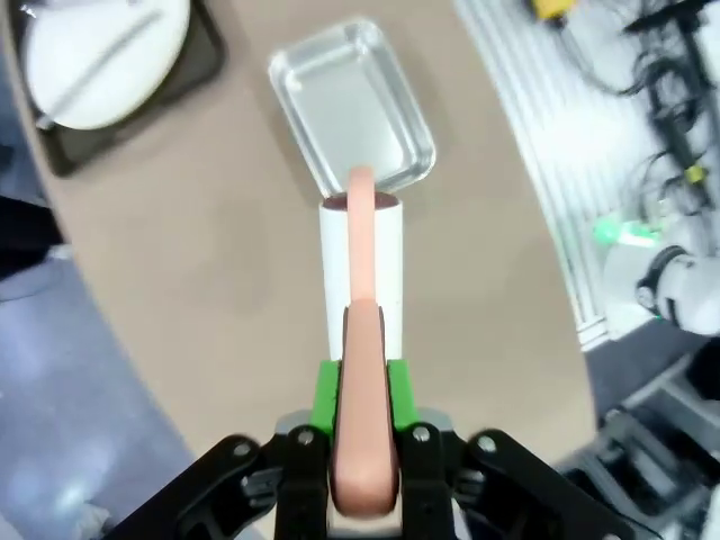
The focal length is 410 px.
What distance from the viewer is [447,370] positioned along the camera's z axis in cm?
53.5

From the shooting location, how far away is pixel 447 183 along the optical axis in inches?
18.79

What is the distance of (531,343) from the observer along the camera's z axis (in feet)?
1.74

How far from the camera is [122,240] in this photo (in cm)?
47.7

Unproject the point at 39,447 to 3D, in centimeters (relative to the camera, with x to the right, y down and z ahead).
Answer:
(-167.8, 89.7, 153.1)

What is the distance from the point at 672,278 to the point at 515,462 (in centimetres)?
58.4

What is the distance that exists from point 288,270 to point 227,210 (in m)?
0.10

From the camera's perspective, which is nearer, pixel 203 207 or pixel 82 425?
pixel 203 207

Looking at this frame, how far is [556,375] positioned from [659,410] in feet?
6.41

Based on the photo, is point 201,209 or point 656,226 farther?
point 656,226

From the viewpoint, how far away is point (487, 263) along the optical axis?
502 millimetres

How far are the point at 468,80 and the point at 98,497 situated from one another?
2358mm

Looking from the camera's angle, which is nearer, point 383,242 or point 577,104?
point 383,242

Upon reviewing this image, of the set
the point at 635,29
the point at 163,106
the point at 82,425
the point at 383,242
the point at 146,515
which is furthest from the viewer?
the point at 82,425

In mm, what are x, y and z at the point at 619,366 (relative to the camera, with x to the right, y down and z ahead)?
(1345, 466, 1787)

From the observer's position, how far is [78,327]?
1392mm

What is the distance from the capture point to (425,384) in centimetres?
53.9

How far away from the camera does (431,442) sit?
0.332 feet

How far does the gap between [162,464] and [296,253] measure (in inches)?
62.65

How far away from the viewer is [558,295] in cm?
51.6

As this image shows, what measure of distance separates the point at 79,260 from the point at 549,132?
75.4 cm

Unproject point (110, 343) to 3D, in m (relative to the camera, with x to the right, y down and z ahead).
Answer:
(-0.996, 0.270, 1.413)

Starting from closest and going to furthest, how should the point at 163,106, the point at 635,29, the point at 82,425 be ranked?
the point at 163,106
the point at 635,29
the point at 82,425
